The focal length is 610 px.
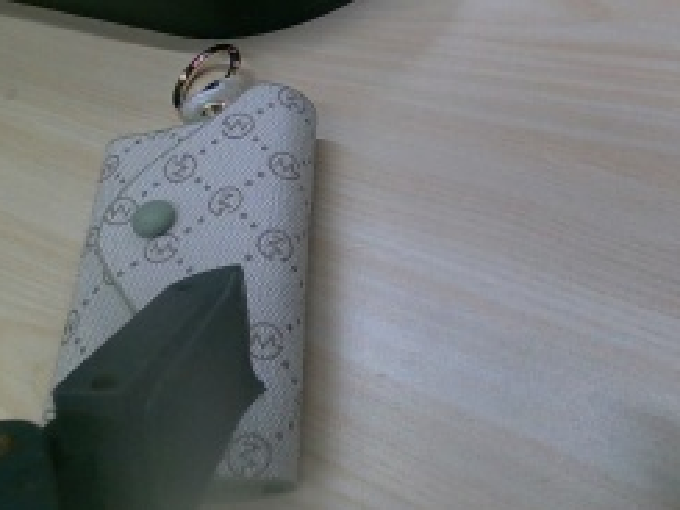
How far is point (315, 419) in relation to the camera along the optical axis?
0.15 meters

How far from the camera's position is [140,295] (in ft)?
0.47

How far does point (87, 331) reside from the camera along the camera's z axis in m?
0.15

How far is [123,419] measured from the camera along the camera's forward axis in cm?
6.5

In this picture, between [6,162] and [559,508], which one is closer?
[559,508]

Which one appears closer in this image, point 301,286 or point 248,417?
point 248,417

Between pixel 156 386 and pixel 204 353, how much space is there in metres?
0.01

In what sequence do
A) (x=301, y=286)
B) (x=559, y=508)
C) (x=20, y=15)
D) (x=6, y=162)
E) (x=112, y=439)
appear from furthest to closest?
(x=20, y=15), (x=6, y=162), (x=301, y=286), (x=559, y=508), (x=112, y=439)

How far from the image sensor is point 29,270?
201mm

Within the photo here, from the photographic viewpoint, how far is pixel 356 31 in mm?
210

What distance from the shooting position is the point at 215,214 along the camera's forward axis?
152 mm

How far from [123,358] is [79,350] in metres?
0.09

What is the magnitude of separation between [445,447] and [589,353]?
4.0cm

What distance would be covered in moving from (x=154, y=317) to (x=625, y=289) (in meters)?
0.11

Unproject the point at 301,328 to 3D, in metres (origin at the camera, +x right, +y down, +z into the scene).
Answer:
(-0.009, 0.017, 0.145)

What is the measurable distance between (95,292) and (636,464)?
13.1 centimetres

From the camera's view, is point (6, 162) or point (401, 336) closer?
point (401, 336)

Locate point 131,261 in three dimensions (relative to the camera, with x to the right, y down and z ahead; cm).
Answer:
(-4.8, 0.2, 14.9)

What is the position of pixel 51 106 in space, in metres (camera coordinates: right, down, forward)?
(-0.105, -0.055, 0.240)

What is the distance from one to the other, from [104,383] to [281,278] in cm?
7.7

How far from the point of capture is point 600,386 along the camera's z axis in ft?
0.42

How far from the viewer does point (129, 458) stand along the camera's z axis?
0.07m

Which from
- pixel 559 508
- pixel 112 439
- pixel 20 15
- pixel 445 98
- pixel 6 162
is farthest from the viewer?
pixel 20 15
